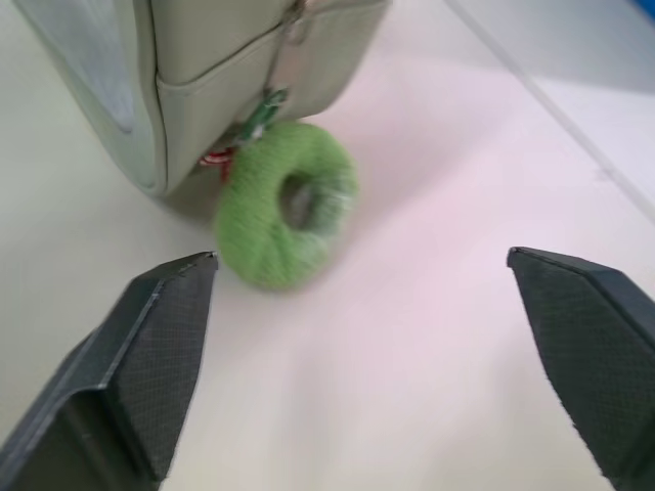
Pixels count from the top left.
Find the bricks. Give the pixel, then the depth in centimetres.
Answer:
Not in this picture
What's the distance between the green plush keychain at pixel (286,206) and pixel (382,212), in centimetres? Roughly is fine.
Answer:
About 5 cm
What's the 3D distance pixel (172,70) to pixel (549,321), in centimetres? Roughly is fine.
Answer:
About 11 cm
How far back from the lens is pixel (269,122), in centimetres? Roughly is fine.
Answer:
About 16 cm
